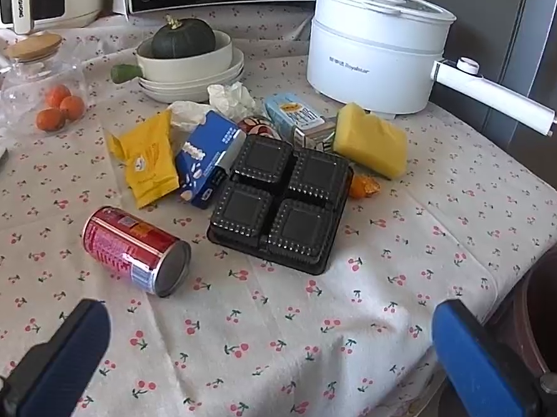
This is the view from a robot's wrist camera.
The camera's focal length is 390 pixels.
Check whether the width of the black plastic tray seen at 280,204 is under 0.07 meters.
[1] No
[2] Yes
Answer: 1
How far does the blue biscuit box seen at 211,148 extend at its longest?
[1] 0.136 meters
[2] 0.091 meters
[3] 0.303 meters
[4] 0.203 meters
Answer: 2
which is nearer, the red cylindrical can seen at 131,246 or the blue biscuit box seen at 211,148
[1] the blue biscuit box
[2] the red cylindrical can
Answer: 2
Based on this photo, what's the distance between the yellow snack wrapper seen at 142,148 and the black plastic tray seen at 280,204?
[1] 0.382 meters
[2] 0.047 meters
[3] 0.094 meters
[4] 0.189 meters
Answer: 4
